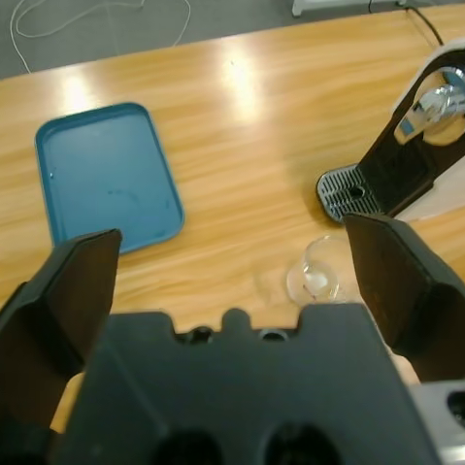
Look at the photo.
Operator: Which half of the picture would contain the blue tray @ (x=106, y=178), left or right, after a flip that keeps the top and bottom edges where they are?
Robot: right
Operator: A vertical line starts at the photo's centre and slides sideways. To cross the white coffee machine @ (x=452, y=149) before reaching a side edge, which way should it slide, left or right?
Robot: right
